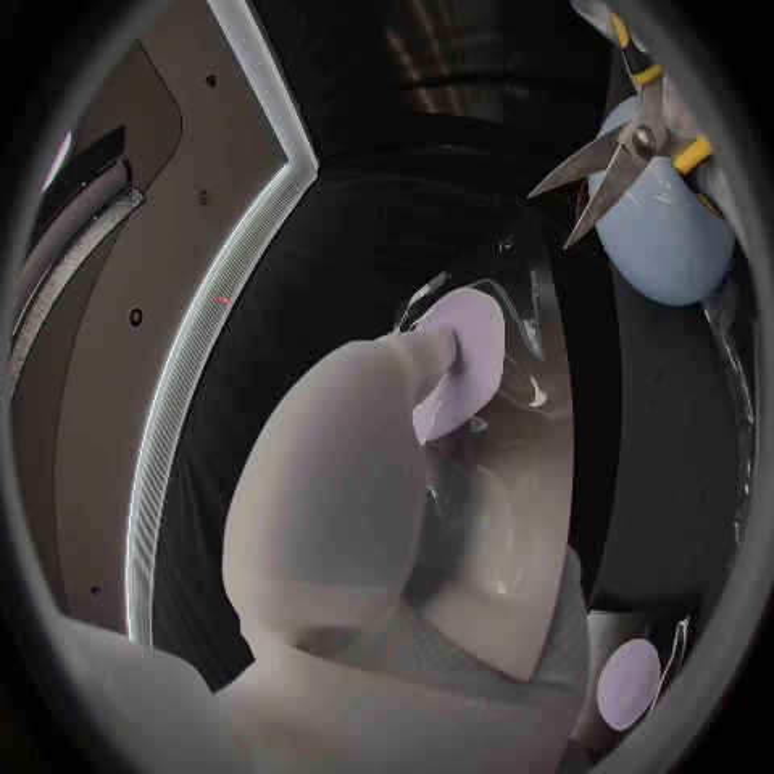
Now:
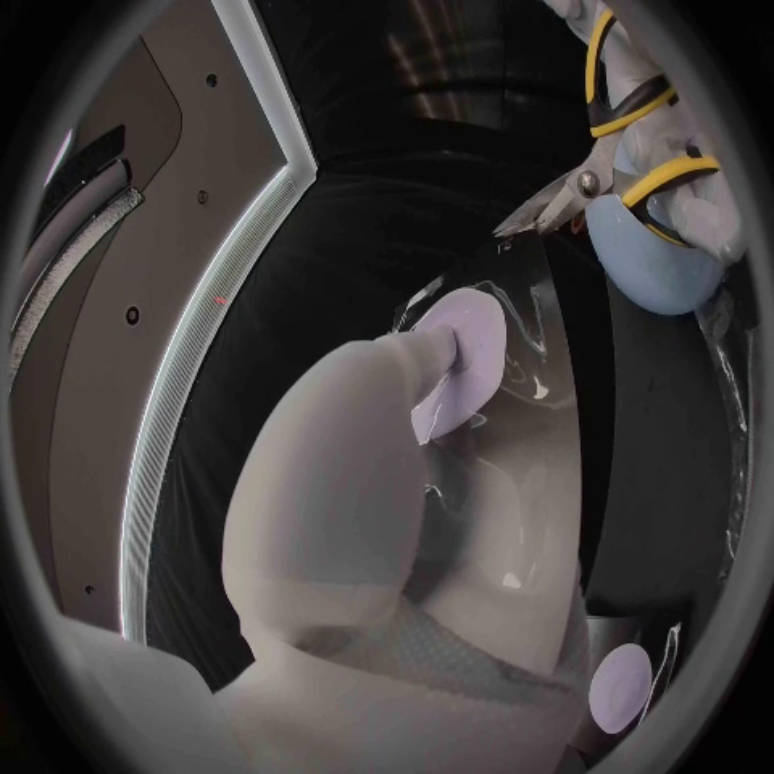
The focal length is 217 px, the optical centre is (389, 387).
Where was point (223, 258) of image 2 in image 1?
[225, 258]
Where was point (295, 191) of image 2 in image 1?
[297, 189]
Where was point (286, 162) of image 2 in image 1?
[287, 160]
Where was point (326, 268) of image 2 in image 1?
[328, 265]
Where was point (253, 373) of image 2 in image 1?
[257, 371]
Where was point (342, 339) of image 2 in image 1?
[344, 338]
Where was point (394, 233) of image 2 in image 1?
[396, 229]
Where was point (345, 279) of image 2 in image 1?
[348, 276]
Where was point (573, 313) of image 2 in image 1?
[577, 307]
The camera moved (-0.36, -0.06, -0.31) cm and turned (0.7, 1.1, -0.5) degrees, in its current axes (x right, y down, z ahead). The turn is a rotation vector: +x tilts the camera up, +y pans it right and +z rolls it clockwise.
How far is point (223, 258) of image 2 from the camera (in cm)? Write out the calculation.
In image 1: (225, 258)
Lens distortion: too large to triangulate
Estimated depth ≈ 99.3 cm
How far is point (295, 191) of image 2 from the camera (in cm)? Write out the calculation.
In image 1: (297, 189)
Lens distortion: too large to triangulate
Estimated depth ≈ 124.3 cm
